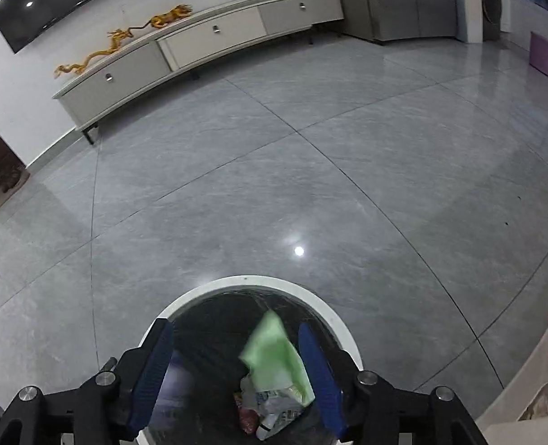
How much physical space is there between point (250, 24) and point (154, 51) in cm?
57.2

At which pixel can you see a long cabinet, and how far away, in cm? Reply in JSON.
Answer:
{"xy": [204, 44], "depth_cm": 130.4}

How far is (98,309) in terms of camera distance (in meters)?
0.629

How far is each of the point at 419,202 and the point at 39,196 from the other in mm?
1815

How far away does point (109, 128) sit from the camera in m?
1.427

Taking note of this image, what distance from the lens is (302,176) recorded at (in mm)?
789

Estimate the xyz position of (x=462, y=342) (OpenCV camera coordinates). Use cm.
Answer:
(39.9, 22.5, 43.2)

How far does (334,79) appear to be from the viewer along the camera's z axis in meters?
1.168

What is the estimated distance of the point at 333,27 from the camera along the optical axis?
1.629 m

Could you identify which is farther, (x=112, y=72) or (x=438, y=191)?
(x=112, y=72)

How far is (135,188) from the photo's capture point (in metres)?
0.934

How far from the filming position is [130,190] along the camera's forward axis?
93.4 cm

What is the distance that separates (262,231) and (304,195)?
0.157 meters

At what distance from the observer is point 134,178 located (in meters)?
0.982

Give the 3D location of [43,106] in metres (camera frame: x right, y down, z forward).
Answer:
(-1.443, -0.832, 1.220)

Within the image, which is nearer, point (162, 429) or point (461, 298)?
point (162, 429)

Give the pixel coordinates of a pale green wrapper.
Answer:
(276,355)

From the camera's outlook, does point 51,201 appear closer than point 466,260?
No

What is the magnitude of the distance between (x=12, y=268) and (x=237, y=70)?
5.337 ft
